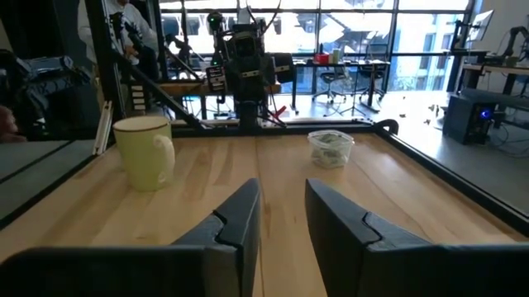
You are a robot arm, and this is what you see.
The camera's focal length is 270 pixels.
**My fingers vs the yellowish mug: how far apart, left to right in centimetres? Roughly is fine.**
20 cm left

**Is the yellowish mug beyond where the jaws end up after a 70 cm advance along their pointing direction? (Y/N)**
N

